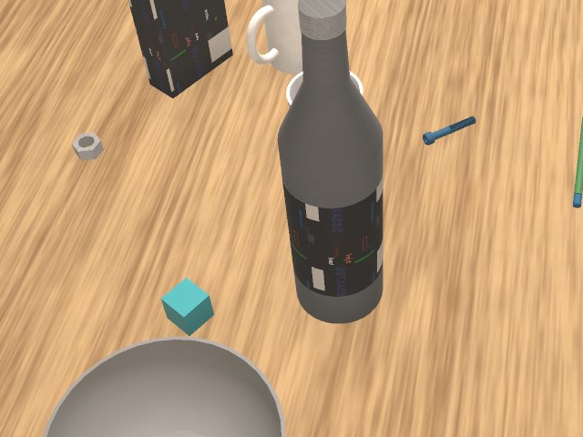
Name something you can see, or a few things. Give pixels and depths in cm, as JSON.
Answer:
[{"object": "nut", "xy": [86, 142], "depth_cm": 92.3}, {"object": "pen", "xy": [581, 161], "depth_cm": 85.1}, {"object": "bolt", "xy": [447, 130], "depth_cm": 88.9}]

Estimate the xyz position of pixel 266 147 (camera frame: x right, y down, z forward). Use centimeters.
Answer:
(-2.5, -7.2, 90.7)

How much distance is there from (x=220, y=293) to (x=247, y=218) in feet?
0.29

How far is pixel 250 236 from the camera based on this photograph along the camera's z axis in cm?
83.3

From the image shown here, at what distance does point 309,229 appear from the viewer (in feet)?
2.22

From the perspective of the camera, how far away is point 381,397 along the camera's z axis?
0.71 metres

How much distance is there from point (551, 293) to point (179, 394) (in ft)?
1.06

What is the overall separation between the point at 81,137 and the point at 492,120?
0.42 metres

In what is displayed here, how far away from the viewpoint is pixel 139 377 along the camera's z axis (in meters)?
0.71

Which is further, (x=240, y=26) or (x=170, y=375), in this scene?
(x=240, y=26)

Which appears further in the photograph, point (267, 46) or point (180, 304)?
point (267, 46)

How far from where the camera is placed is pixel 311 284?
2.397 ft

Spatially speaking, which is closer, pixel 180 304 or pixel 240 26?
pixel 180 304

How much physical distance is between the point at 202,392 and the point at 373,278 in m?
0.17

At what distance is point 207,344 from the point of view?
0.69 metres

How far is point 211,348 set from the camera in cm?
69.4

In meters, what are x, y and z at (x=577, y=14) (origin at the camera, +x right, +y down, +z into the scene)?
(0.321, -0.230, 1.006)

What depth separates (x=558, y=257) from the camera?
31.09 inches
